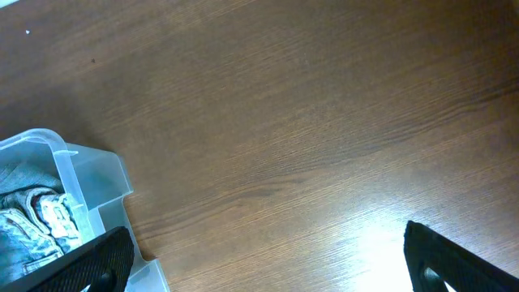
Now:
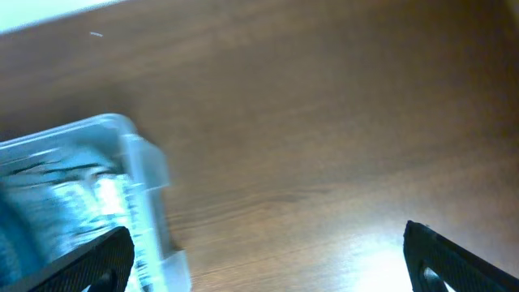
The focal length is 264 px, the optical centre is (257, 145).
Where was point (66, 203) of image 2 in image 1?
[9, 232]
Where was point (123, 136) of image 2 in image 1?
[56, 153]
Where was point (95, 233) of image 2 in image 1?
[47, 259]
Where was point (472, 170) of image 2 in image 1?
[456, 141]
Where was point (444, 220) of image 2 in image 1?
[429, 197]
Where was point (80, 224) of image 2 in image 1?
[28, 252]
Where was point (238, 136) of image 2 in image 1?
[200, 131]
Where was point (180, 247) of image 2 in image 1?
[153, 256]
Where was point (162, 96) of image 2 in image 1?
[112, 95]
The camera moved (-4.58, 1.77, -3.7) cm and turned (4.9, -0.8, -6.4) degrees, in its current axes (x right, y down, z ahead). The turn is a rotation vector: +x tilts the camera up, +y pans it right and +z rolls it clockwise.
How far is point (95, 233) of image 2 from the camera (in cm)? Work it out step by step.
Match in image 1: (47, 259)
Lens distortion: small
Without the rotation = (47, 259) rotated by (-4.9, 0.8, 6.4) degrees = (32, 260)
Shift in x = 32 - 95 = -63 px
Pixels from centre = 32 - 257 = -225 px
Depth = (focal length * move right - pixels from centre * move ahead) / shift = (264 * (-4.58) - (-225) * (-3.7)) / (-63) = (-1209.12 - 832.5) / (-63) = -2041.62 / (-63) = 32.4 cm
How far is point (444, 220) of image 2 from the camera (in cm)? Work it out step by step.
Match in image 1: (429, 197)
Lens distortion: small
Without the rotation = (429, 197) rotated by (-4.9, 0.8, 6.4) degrees = (430, 241)
Shift in y = 241 - 220 = 21 px
Pixels from centre = 241 - 145 = 96 px
Depth = (focal length * move down - pixels from centre * move ahead) / shift = (264 * 1.77 - 96 * (-3.7)) / 21 = (467.28 - (-355.2)) / 21 = 822.48 / 21 = 39.2 cm
